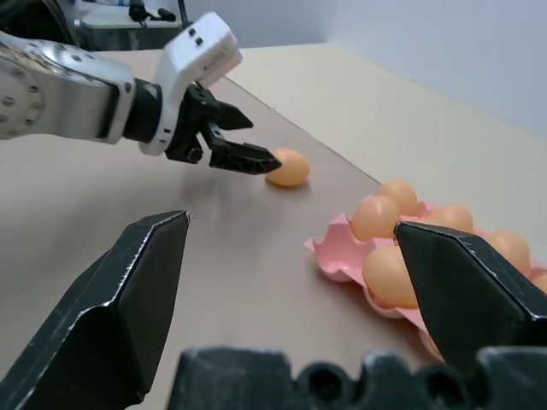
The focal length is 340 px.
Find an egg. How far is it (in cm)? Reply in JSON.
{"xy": [288, 167], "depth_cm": 34.7}
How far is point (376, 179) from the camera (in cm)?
40.0
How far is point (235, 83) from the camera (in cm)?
59.7
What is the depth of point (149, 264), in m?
0.069
